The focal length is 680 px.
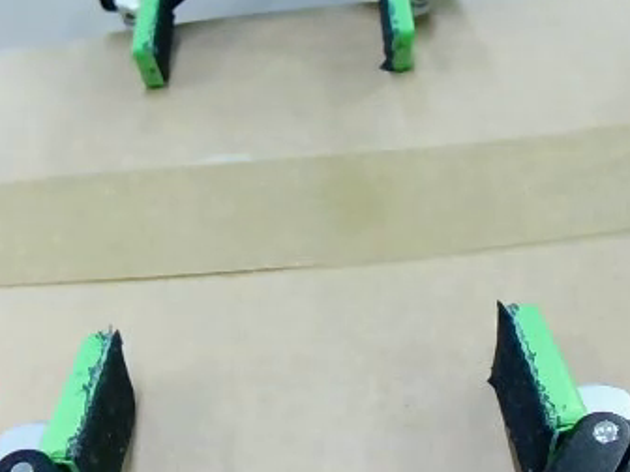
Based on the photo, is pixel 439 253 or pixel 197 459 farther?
pixel 439 253

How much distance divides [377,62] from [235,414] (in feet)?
0.49

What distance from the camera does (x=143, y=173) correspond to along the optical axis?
0.21m

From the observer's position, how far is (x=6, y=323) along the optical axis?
0.554 feet

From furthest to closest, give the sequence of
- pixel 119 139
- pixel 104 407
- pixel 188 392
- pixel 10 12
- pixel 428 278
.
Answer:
pixel 10 12, pixel 119 139, pixel 428 278, pixel 188 392, pixel 104 407

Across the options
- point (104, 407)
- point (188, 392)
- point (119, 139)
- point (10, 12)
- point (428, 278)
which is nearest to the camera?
point (104, 407)

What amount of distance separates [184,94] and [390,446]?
154 mm

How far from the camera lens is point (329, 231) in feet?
0.62

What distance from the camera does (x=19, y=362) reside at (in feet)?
0.51

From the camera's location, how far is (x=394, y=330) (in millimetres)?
155

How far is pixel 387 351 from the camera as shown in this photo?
5.96 inches

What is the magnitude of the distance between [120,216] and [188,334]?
57 millimetres

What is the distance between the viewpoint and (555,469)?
0.09 meters

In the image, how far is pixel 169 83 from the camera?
24.6 cm

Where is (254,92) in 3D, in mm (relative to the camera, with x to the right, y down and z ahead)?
(-21, -51, 238)

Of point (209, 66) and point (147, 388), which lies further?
point (209, 66)

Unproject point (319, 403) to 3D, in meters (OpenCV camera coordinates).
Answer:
(0.001, 0.037, 0.146)

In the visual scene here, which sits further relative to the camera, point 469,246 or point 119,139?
point 119,139

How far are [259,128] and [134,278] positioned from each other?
70 mm

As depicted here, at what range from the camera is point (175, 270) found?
18.3 cm

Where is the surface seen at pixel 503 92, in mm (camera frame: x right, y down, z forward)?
(65, -49, 227)

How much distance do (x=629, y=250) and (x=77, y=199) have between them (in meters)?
0.16

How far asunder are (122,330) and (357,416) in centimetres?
6.0
